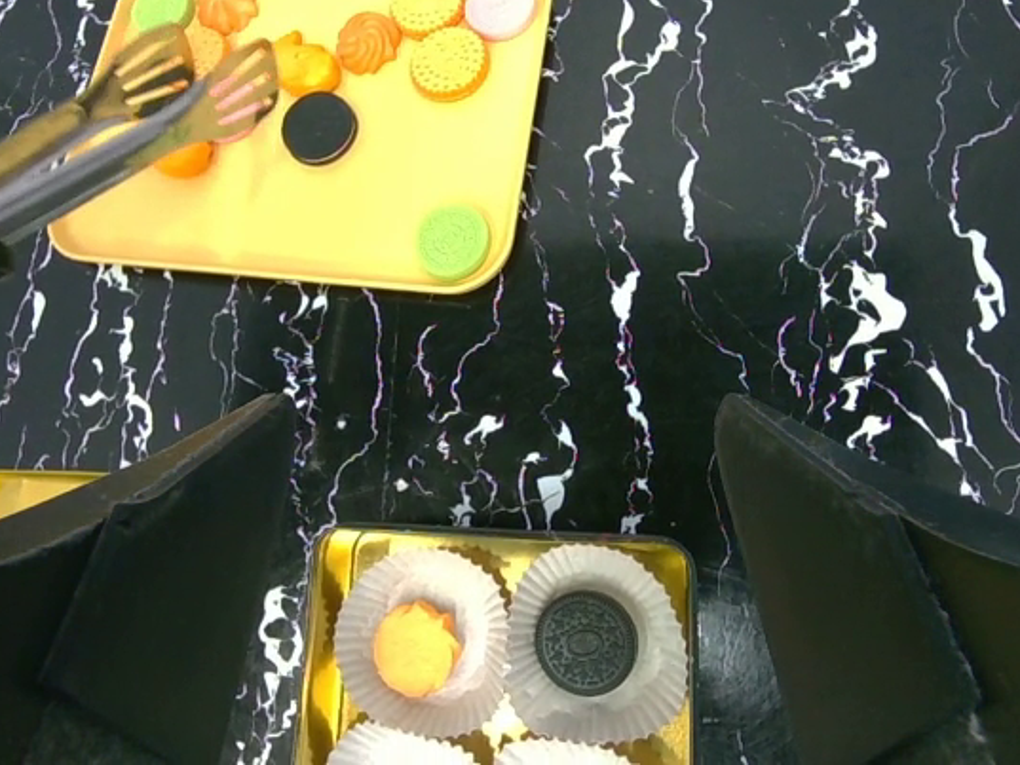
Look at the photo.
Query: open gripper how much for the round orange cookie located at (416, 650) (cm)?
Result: 4
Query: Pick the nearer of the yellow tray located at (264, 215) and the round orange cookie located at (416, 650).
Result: round orange cookie
